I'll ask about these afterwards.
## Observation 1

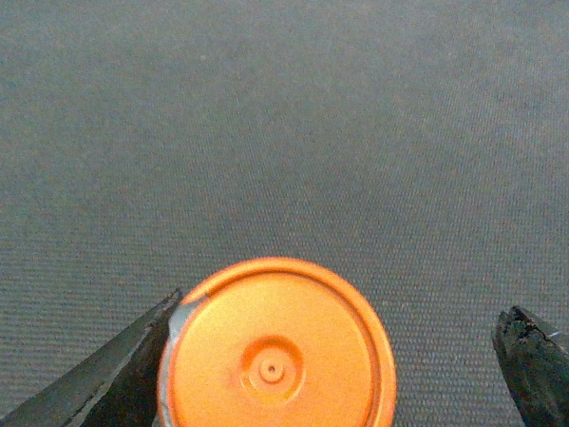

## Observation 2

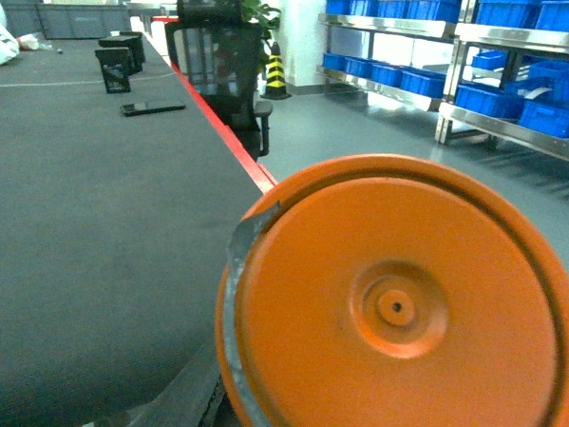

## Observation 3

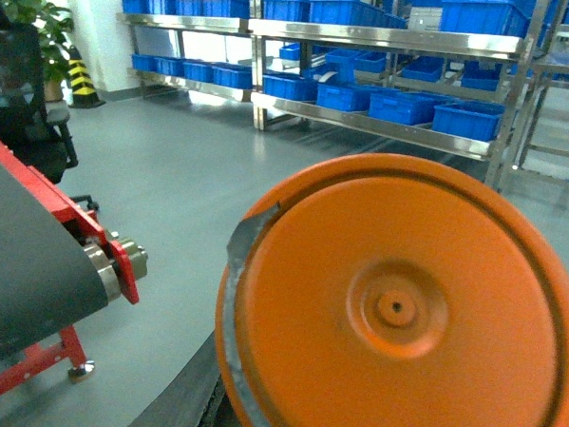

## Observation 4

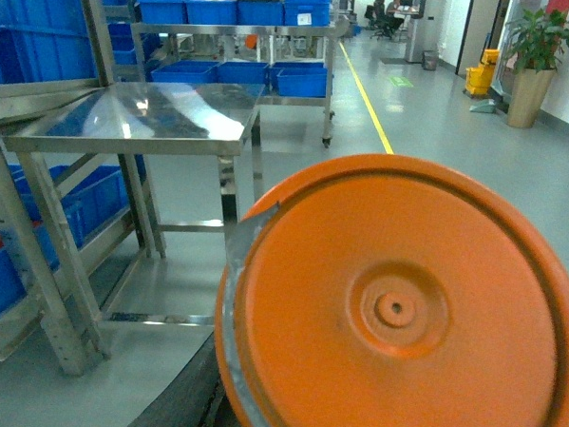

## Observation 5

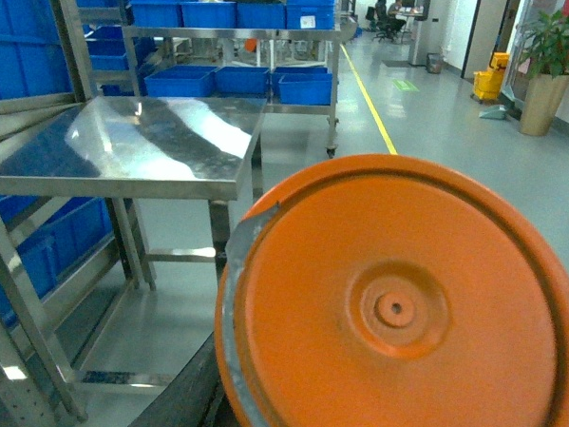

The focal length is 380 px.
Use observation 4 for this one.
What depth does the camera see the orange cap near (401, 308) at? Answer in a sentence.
Its depth is about 3.2 inches.

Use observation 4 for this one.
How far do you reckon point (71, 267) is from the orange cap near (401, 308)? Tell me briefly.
46.1 inches or so.

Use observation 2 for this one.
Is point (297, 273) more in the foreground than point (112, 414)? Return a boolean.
true

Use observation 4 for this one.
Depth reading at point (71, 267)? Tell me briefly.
About 42.0 inches from the camera.

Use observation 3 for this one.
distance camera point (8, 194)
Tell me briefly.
Close to 25.1 inches.

